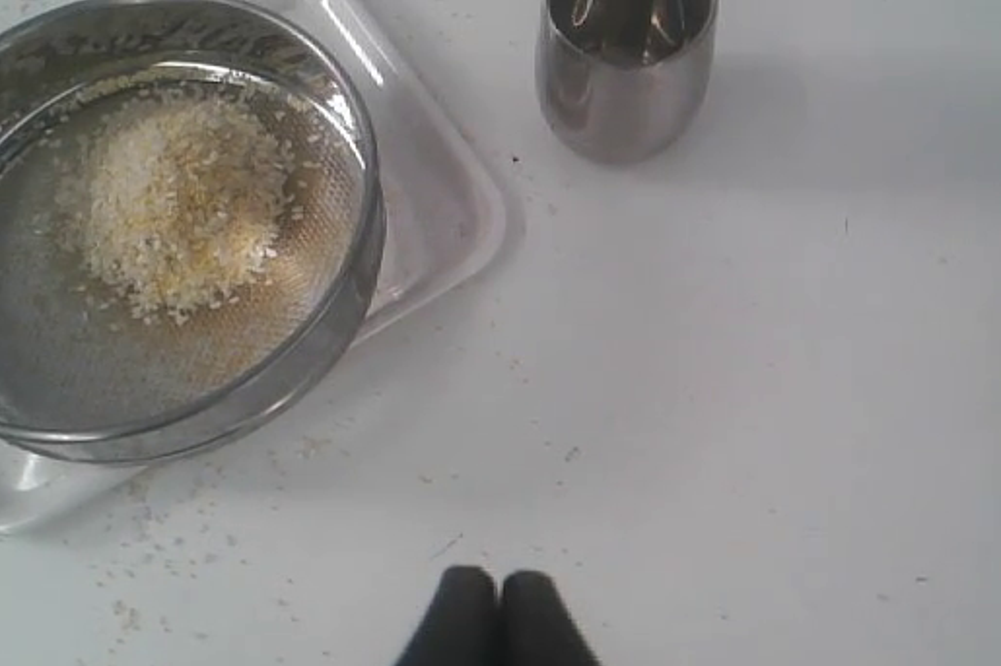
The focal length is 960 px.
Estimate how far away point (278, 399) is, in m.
0.401
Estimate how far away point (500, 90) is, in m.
0.478
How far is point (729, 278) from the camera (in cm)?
43.3
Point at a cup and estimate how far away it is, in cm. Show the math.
Position in the image: (624, 74)
Edge pixels: (537, 81), (708, 81)
Size in the image = 708 - 537 = 171 px
Real size ≈ 7.5 cm
Distance from the camera = focal length · real size / size in the image = 960 · 7.5 / 171 = 42.1 cm
